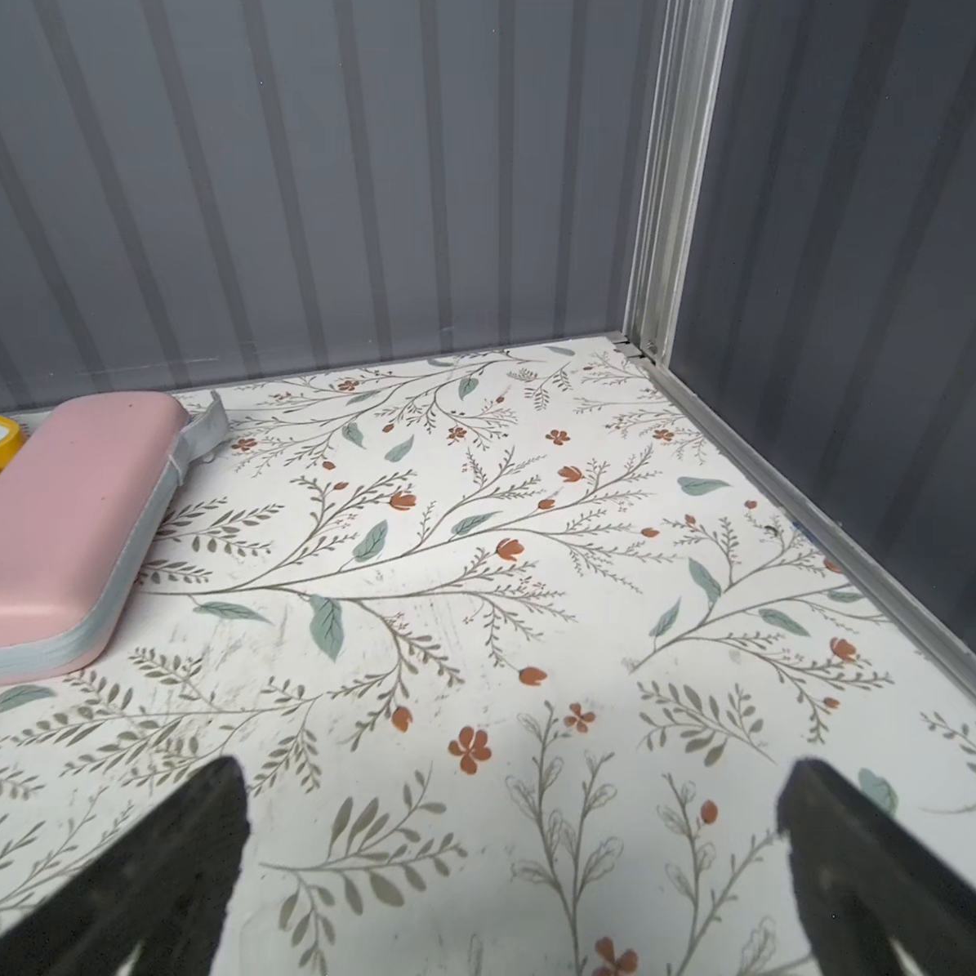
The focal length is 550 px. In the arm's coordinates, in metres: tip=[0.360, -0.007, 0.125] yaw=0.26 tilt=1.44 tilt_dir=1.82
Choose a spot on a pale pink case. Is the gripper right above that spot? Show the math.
Pale pink case: at (42, 537)
Going straight down, the gripper lands: below the picture
Offset right in the picture ≈ -0.209 m
Offset up in the picture ≈ 0.133 m
Picture right, in the arm's axes = (cos(yaw), sin(yaw)) = (cos(0.26), sin(0.26)) = (0.966, 0.257)
Picture up, in the arm's axes = (-sin(yaw), cos(yaw)) = (-0.257, 0.966)
Move = offset right × picture right + offset up × picture up = -0.209 × (0.966, 0.257) + 0.133 × (-0.257, 0.966) = (-0.236, 0.075) m
Goal = tip + move = (0.360, -0.007) + (-0.236, 0.075) = (0.124, 0.068) m
Distance to move = √((-0.236)² + 0.075²) = 0.248 m
Lined up (within 0.02 m)? 0.248 ≥ 0.02, so no
